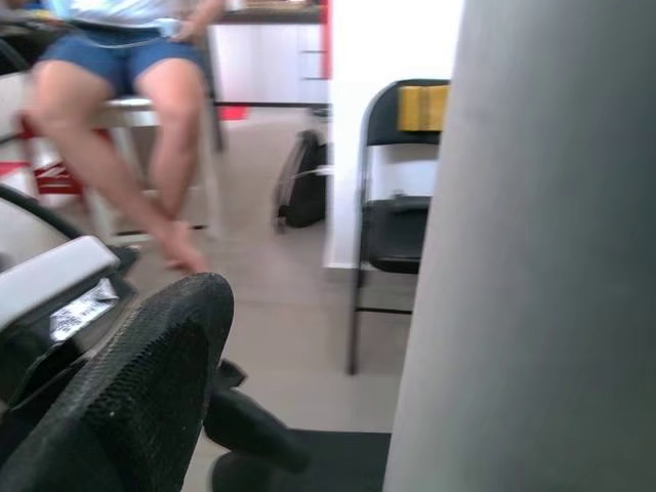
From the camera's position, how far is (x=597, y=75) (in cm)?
6.3

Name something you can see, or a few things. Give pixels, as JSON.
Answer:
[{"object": "seated person", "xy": [122, 92]}, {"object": "leg", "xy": [533, 255]}]

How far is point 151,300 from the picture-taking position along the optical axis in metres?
0.076

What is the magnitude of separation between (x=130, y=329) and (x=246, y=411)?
134 millimetres

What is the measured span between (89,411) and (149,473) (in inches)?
0.53

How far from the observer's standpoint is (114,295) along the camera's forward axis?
0.390 ft

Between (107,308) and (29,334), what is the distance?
0.068 ft

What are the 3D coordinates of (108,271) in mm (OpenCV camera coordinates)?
(-68, 9, 127)

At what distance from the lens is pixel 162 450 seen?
0.061 m

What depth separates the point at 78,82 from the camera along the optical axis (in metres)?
1.052

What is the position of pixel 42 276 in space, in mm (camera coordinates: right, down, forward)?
(-84, 10, 122)

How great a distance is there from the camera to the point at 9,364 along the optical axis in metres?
0.116

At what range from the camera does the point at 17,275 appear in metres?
0.120

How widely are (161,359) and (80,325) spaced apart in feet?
0.240

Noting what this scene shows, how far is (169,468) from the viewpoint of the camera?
0.062 metres
